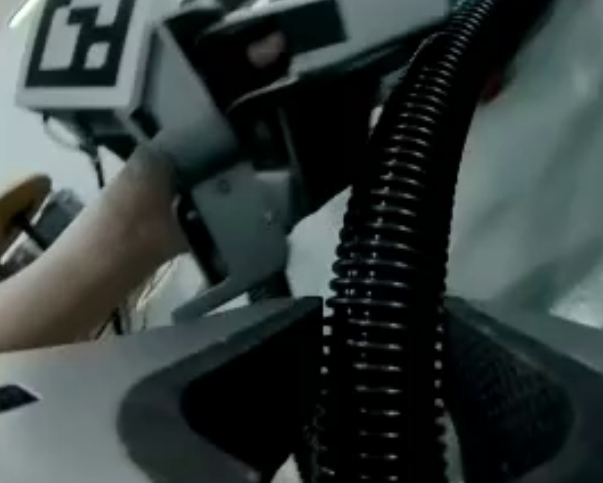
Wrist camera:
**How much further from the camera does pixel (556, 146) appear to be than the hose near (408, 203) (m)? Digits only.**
0.131

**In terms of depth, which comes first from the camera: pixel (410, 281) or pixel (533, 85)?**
pixel (410, 281)

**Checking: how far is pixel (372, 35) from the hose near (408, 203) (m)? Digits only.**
0.070

